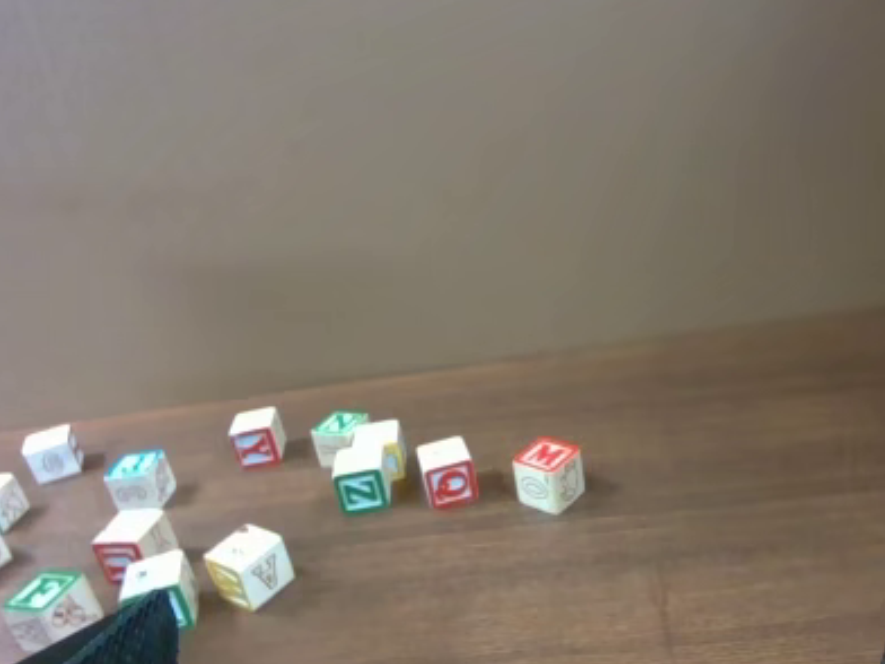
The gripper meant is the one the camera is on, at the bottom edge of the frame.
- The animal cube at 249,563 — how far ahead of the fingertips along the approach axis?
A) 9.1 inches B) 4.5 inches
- A
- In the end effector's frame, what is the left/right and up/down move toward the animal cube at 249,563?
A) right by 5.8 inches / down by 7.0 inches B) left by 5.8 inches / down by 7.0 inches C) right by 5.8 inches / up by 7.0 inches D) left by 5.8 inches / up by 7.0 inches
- B
